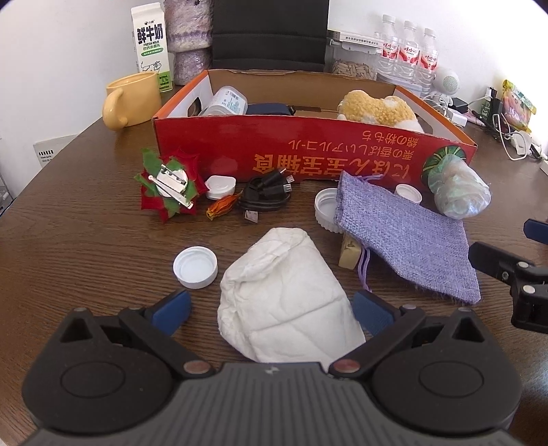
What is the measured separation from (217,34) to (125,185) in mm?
439

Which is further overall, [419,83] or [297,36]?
[419,83]

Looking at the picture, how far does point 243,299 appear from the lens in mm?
143

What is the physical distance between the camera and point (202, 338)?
0.450 ft

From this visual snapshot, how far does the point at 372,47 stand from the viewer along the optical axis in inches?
16.26

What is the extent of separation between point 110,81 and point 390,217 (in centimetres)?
87.0

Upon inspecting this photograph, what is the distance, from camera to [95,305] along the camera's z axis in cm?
14.4

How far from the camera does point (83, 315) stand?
2.84 inches

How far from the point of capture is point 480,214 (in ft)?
0.760

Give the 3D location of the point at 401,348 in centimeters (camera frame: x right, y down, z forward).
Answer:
(4.2, 3.9, 7.0)

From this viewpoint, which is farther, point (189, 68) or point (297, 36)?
point (189, 68)

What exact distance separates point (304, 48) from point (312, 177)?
40.8cm

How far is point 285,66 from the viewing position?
0.488m

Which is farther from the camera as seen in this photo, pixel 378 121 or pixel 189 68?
pixel 189 68

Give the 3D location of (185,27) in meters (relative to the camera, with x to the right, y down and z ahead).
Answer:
(-0.192, -0.444, 0.411)

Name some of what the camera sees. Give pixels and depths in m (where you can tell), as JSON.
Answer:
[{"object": "table", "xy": [85, 247], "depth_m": 0.179}, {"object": "plastic wad", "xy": [459, 191], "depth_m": 0.187}, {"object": "red box", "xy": [308, 151], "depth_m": 0.213}, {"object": "black cable", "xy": [265, 195]}, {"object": "dark case", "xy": [269, 109], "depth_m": 0.295}, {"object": "plush toy", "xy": [376, 108], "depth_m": 0.259}]

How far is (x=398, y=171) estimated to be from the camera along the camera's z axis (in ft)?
0.745

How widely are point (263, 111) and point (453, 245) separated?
257 millimetres
